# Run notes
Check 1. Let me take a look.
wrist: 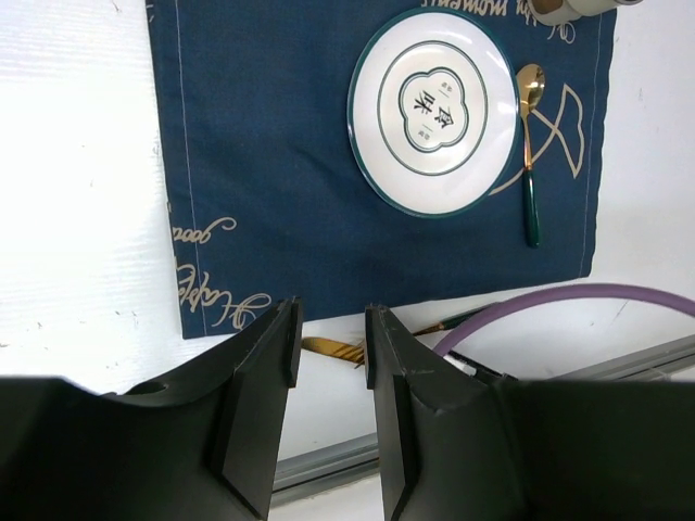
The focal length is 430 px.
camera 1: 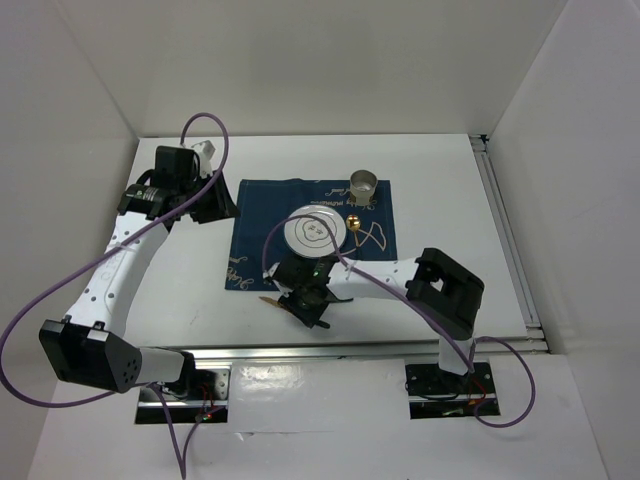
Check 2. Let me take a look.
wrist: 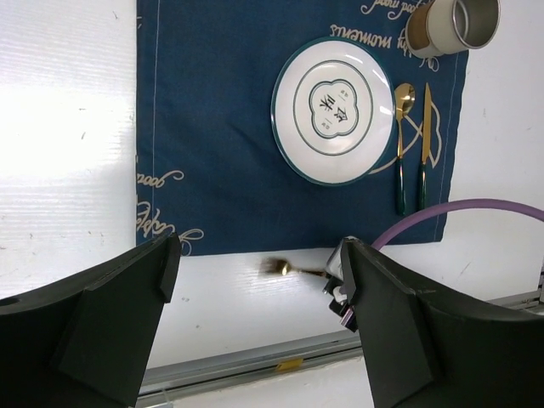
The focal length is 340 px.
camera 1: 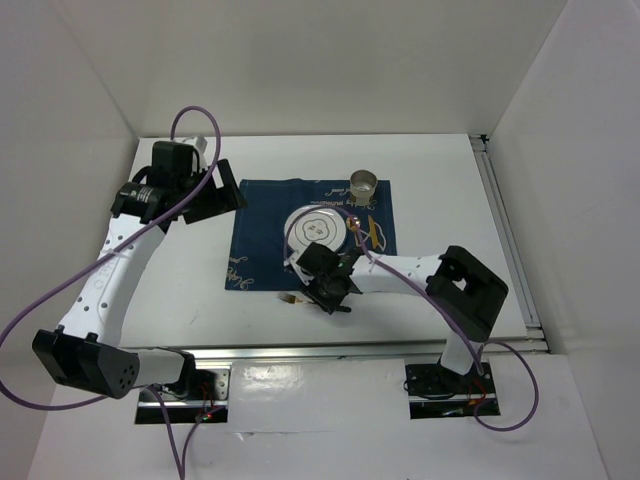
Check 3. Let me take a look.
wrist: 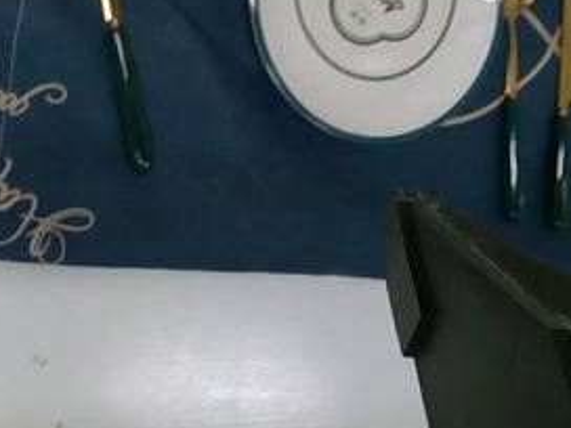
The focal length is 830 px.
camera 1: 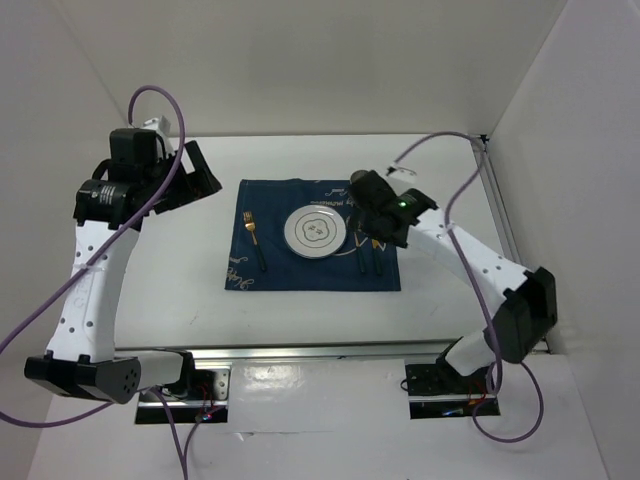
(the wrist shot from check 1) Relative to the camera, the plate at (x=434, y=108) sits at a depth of 389 millimeters.
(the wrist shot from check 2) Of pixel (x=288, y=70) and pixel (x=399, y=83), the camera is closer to pixel (x=288, y=70).
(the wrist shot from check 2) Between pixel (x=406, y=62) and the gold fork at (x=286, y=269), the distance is 328 millimeters.
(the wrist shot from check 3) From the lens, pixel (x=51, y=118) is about 432 millimeters away.
